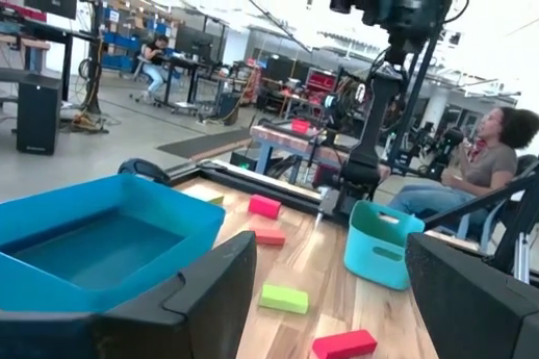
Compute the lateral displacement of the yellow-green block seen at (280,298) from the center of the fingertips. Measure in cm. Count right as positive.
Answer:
-4.5
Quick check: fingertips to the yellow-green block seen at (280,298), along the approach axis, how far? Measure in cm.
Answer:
25.9
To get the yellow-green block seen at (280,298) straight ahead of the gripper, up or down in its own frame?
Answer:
down
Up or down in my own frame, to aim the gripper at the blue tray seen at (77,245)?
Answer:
down
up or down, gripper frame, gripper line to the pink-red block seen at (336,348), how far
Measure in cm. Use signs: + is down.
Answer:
+23.6
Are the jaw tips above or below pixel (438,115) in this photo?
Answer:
Below.
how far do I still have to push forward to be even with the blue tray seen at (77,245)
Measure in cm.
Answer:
28.5
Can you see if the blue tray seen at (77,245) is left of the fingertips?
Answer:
Yes.
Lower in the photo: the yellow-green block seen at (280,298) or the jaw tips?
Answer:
The yellow-green block seen at (280,298).
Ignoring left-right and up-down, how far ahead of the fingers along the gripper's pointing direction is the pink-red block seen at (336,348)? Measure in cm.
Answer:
19.4
